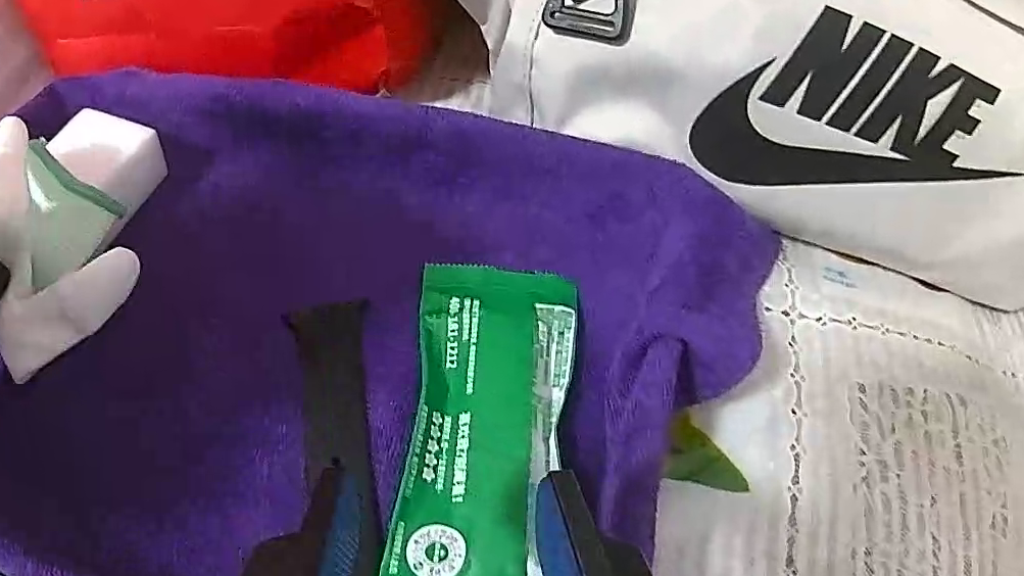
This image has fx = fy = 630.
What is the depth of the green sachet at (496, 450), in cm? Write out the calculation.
Physical size ≈ 4.5 cm
Opposite edges: (409, 444), (559, 456)
Size in pixels = √((559 - 409)² + (456 - 444)²) = 150 px
Depth = focal length · physical size / size in pixels = 630 · 4.5 / 150 = 18.9 cm
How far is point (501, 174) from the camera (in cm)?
23.4
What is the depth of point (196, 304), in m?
0.229
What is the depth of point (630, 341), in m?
0.184
